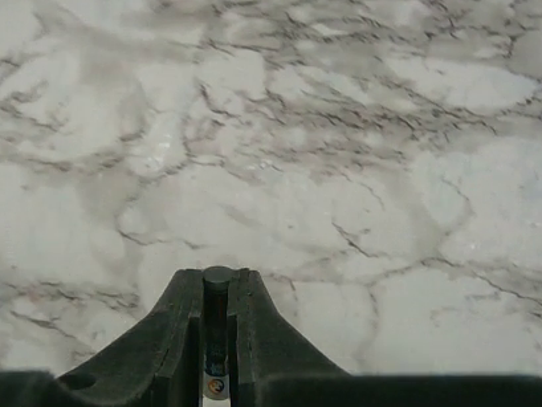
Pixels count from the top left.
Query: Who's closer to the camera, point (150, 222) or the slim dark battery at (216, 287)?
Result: the slim dark battery at (216, 287)
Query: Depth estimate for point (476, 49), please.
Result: 28.0 centimeters
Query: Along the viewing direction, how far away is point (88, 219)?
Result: 30.8 centimeters
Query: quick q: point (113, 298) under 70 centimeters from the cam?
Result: yes
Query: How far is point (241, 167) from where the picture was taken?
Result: 29.5 centimeters
